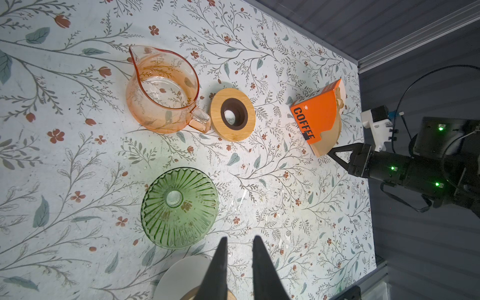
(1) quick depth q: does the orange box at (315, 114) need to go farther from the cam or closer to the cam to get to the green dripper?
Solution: Closer
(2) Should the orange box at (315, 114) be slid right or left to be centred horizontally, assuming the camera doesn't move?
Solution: Left
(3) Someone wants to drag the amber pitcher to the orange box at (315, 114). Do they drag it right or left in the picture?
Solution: Right
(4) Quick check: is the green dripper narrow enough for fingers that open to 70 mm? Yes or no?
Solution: No
